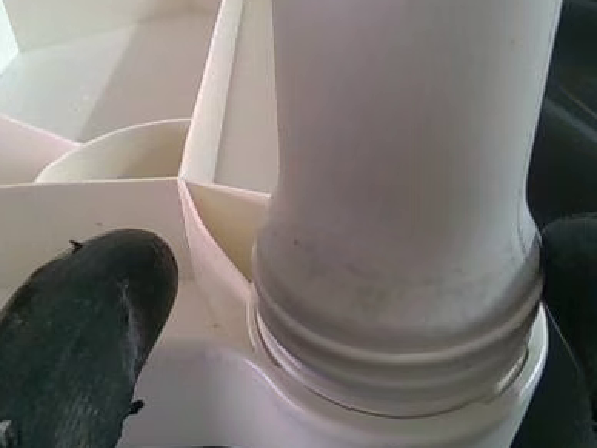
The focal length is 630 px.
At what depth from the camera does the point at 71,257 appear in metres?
0.084

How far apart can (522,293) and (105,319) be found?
0.058 metres

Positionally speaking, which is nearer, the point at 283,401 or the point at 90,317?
the point at 90,317

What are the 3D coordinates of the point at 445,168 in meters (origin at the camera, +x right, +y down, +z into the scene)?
(0.017, -0.006, 0.070)

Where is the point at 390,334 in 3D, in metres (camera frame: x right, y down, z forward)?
(0.013, 0.015, 0.087)

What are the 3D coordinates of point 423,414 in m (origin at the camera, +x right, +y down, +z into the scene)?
(0.019, 0.029, 0.095)

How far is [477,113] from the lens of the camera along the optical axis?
0.067 meters

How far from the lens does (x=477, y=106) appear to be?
6.7 cm

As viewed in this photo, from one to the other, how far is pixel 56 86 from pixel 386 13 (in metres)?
0.227

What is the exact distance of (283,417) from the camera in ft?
0.345

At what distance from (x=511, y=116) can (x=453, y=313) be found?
3.0cm

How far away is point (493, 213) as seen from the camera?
0.271 feet

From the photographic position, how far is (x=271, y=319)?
0.097m

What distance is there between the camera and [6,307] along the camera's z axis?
2.91 inches

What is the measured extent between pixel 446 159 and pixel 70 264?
0.049 metres

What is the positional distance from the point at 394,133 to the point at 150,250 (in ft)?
0.131

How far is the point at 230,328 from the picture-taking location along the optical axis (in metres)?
0.112

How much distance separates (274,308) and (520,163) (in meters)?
0.042

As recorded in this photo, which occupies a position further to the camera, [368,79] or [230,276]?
[230,276]

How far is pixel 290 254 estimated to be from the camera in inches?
3.58

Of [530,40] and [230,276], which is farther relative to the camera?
[230,276]
